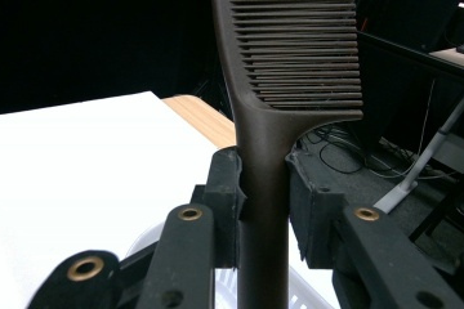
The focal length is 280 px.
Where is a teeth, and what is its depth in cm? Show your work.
Pixel: (297, 44)
Endpoints: (241, 54), (356, 54)
Size in the image = 356 - 241 = 115 px
Actual size ≈ 4.0 cm
Depth = focal length × actual size / size in the image = 280 × 4.0 / 115 = 9.7 cm
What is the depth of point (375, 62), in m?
1.422
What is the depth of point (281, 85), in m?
0.098
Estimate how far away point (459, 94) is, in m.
1.380
